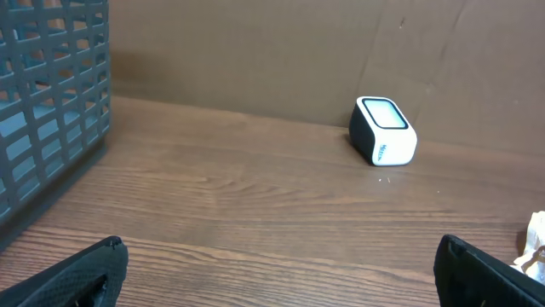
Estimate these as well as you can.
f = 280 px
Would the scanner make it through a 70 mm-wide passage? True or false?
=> false
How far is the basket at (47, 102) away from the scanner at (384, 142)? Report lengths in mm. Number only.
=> 466
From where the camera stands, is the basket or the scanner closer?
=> basket
